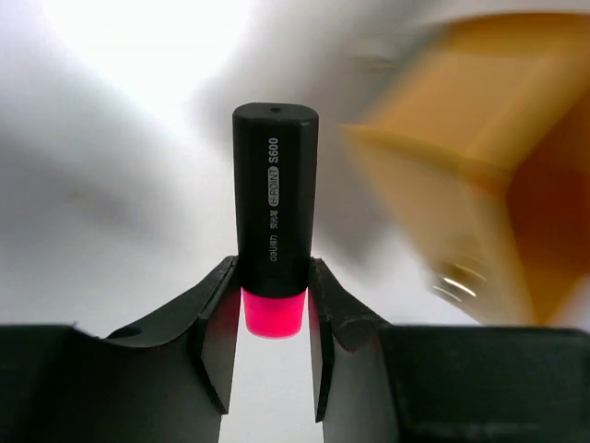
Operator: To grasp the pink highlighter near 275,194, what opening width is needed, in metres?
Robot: 0.027 metres
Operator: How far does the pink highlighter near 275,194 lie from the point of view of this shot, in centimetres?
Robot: 11.9 centimetres
